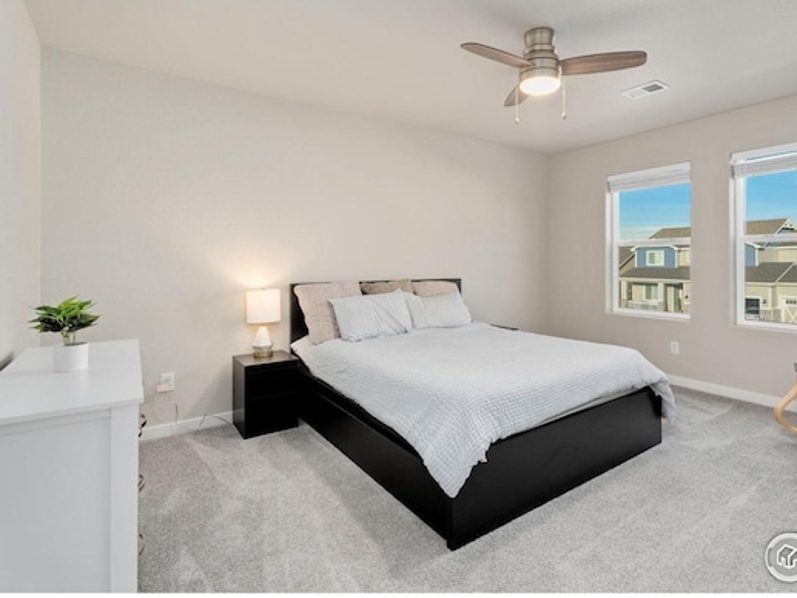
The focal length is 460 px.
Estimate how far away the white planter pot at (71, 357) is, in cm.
168.9
